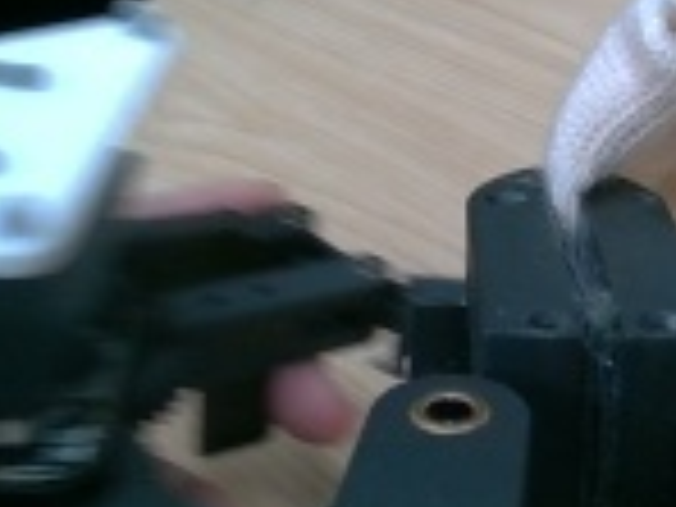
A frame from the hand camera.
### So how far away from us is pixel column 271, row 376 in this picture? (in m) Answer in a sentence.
Along the camera's viewing axis, pixel column 271, row 376 is 0.217 metres out.

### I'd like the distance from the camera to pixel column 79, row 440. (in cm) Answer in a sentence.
Pixel column 79, row 440 is at a depth of 17.3 centimetres.

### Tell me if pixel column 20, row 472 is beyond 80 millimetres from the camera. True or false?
True.

